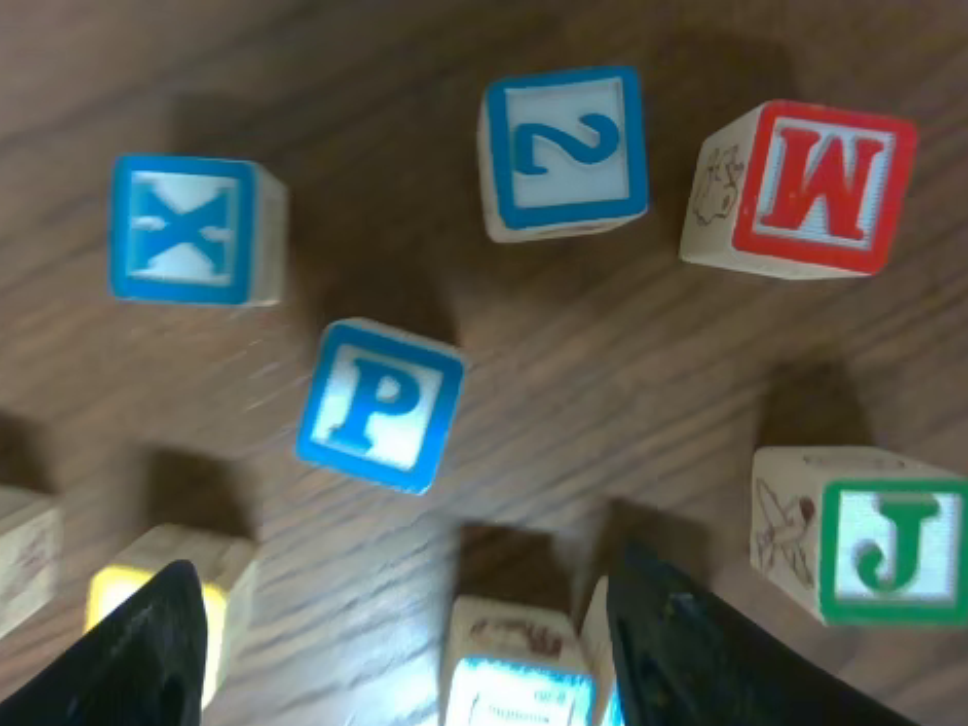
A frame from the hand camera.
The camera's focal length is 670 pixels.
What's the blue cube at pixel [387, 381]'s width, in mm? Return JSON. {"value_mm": 30}
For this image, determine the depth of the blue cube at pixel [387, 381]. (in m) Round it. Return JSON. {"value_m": 0.14}
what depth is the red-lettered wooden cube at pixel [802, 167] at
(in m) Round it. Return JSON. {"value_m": 0.13}
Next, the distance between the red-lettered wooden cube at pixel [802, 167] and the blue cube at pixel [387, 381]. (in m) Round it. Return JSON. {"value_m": 0.09}
